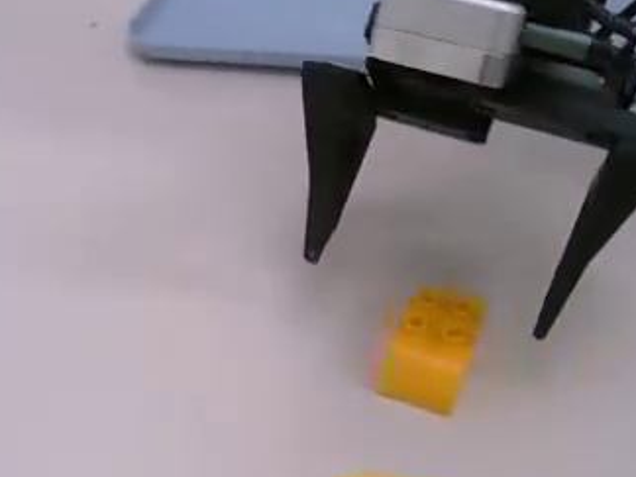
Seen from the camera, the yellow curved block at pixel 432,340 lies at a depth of 12 inches.
